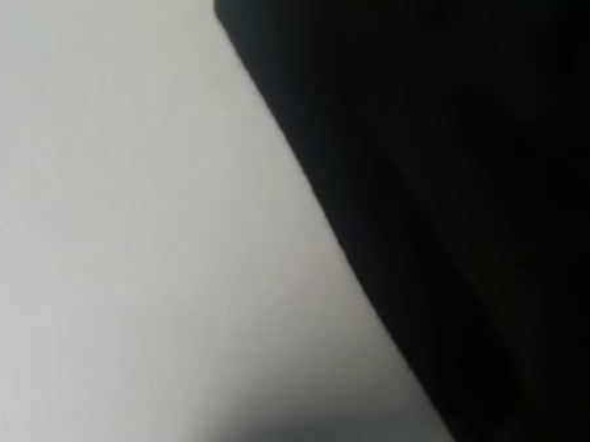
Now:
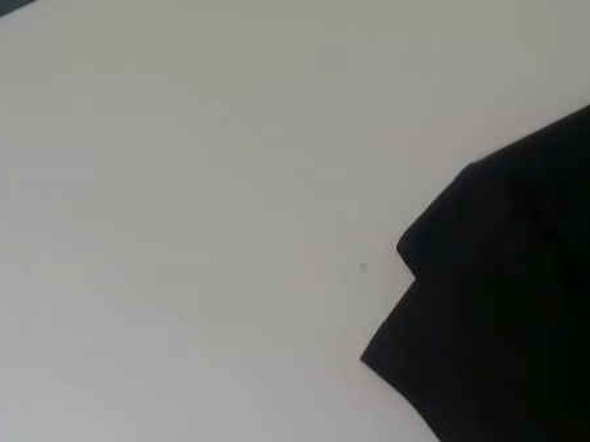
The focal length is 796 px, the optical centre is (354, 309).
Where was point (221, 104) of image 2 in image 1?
out of view
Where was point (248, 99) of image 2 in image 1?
out of view
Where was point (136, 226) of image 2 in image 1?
out of view
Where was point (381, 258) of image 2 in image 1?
out of view
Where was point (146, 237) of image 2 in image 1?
out of view
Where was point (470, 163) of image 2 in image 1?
out of view
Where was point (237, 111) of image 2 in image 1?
out of view
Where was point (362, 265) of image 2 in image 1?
out of view
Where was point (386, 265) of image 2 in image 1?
out of view
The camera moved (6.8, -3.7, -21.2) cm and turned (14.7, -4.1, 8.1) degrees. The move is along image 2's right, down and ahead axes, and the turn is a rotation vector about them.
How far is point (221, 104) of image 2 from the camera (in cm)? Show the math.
Match in image 1: out of view, so can't triangulate
Estimated depth ~ 36.8 cm
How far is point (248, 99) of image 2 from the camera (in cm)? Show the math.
Match in image 1: out of view, so can't triangulate
Estimated depth ~ 36.7 cm
